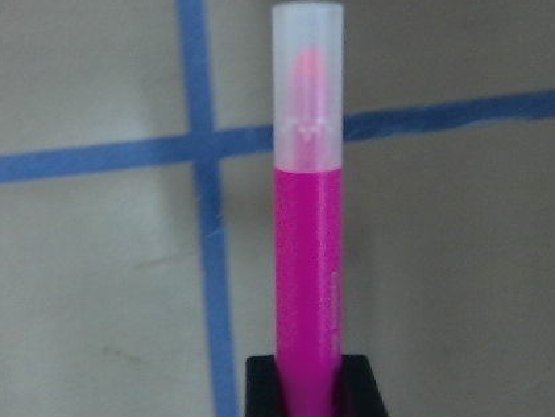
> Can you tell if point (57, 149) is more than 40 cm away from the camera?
nope
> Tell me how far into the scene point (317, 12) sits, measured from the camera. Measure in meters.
0.131 m
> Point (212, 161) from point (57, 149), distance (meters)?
0.058 m
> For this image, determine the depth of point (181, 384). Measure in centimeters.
24.6 cm
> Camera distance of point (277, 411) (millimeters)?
131 mm
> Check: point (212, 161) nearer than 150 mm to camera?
nope
